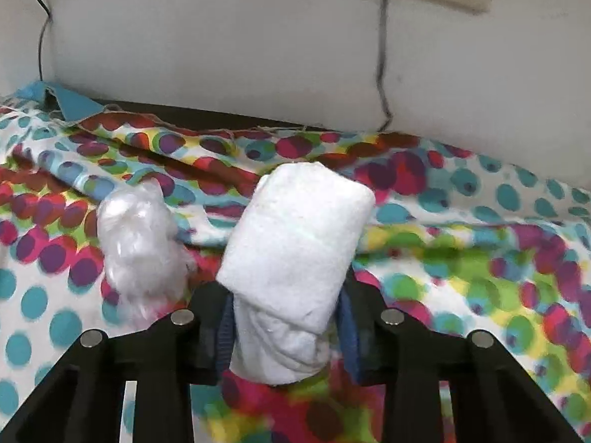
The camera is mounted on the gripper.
Query: Edge to edge, how wide is the white cloth located at (294, 241)?
Result: 0.040 m
Query: What's the straight distance from the spotted cloth located at (470, 243) over to the white cloth located at (294, 241)?
Result: 0.111 m
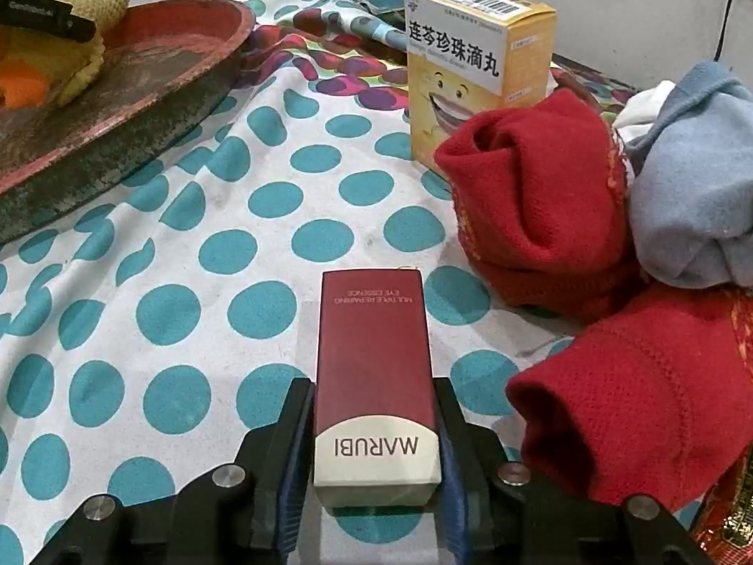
Query: What's the straight distance from the yellow medicine box located at (479, 47) over to the dark red MARUBI box located at (376, 433)?
Result: 0.125 m
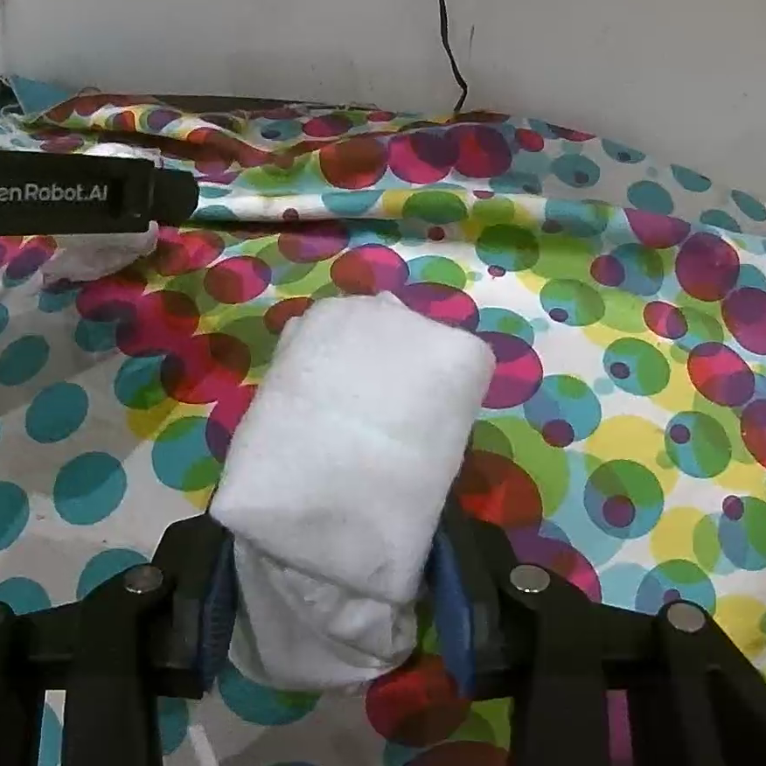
Query: What's the straight distance from the spotted cloth located at (666, 435) over to the white cloth located at (345, 450)?
Result: 0.110 m
